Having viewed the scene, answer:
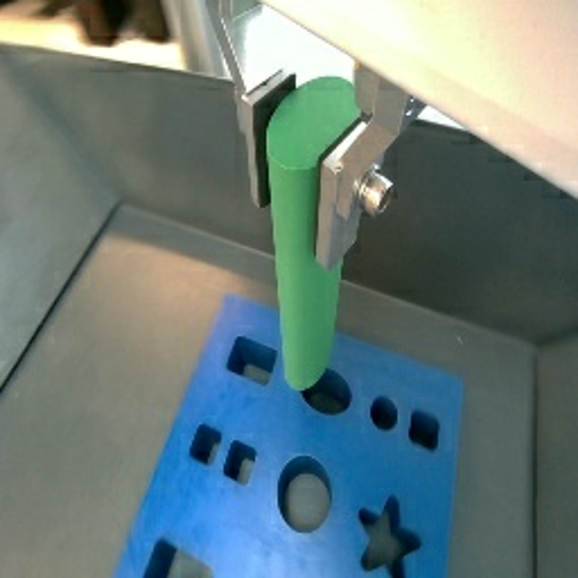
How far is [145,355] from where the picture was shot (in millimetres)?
400

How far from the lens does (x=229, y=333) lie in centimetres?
34.4

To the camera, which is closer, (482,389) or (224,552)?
(224,552)

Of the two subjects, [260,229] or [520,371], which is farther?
[260,229]

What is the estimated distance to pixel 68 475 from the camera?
1.152ft

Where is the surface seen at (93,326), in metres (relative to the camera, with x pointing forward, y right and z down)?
(0.423, -0.228, 0.034)

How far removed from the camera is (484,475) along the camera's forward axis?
0.317 metres

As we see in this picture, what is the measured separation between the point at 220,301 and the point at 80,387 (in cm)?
17.0

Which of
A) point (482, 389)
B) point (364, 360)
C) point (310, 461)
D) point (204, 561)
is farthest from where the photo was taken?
point (482, 389)

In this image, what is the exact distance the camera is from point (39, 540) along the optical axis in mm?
328

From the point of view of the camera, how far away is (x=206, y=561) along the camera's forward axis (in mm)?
264

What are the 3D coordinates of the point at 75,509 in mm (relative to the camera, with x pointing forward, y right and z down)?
(337, -200, 160)

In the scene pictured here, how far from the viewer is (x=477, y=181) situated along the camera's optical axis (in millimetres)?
305

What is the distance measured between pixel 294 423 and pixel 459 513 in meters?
0.158

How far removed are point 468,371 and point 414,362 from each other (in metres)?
0.086

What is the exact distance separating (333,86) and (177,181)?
34.6 cm

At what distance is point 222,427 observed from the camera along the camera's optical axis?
1.004ft

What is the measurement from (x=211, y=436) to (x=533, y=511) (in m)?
0.289

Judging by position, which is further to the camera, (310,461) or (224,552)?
(310,461)

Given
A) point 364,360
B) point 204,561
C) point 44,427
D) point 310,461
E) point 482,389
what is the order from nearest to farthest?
point 204,561 → point 310,461 → point 364,360 → point 482,389 → point 44,427

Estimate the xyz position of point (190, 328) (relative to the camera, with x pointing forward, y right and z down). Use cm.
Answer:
(40.9, -10.7, 3.5)

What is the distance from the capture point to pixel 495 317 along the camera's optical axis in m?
0.363

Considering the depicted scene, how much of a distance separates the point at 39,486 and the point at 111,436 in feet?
0.245
